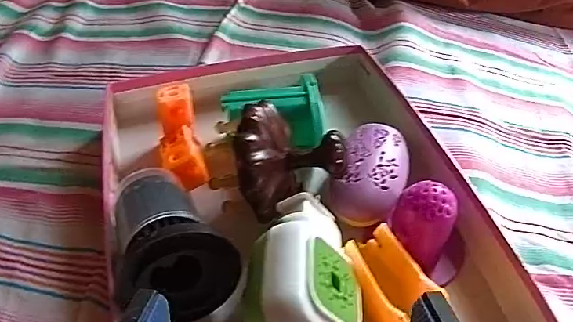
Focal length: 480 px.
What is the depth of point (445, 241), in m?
0.237
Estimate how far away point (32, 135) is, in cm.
31.8
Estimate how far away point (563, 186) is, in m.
0.299
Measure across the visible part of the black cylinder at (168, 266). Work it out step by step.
True span: about 7.0 cm
Edges: (114, 204), (209, 314)
Apparent span = sqrt((209 - 114)^2 + (314 - 204)^2) = 145 px
